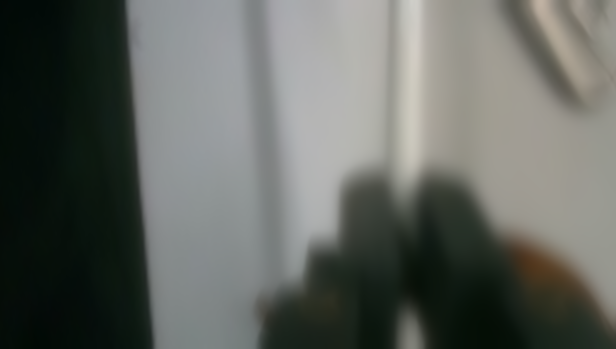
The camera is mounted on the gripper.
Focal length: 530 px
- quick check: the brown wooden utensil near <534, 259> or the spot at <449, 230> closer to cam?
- The spot at <449, 230>.
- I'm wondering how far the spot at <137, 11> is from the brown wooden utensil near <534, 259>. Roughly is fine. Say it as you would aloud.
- Fourteen centimetres.
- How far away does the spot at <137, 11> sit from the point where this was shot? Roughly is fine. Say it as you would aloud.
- Sixteen centimetres.
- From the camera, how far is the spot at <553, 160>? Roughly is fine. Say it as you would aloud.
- Seventeen centimetres.
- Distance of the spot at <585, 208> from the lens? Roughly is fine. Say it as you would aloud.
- Seventeen centimetres.
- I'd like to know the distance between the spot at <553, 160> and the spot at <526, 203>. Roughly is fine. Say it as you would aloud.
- Two centimetres.
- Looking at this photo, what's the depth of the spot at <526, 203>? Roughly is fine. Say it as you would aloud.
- Seventeen centimetres.
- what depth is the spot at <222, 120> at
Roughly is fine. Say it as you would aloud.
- Sixteen centimetres.
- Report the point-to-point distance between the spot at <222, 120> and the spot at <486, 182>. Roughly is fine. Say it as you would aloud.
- Nine centimetres.
